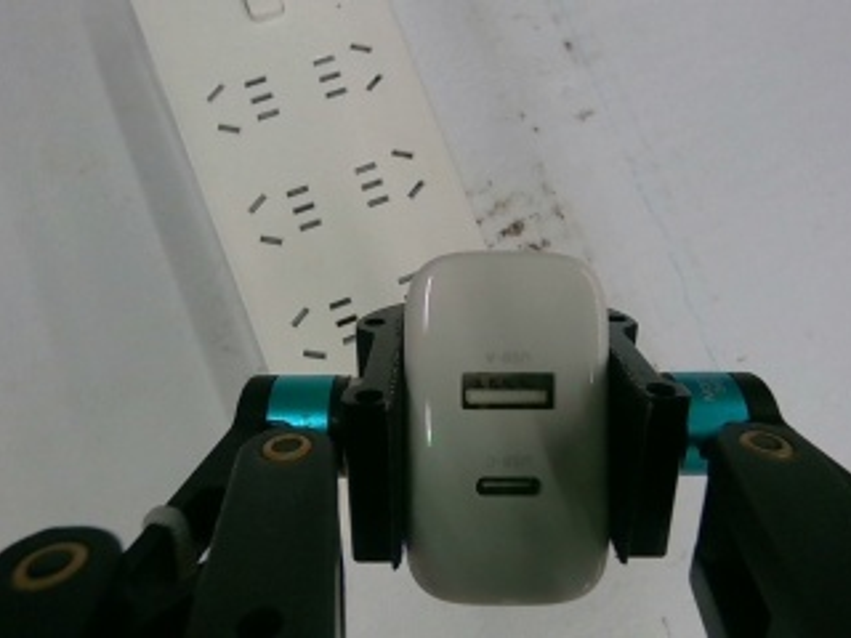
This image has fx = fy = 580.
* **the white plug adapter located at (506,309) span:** 5 cm
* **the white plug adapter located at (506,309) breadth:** 3 cm
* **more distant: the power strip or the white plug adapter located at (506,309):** The power strip
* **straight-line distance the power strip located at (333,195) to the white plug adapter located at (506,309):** 13 cm
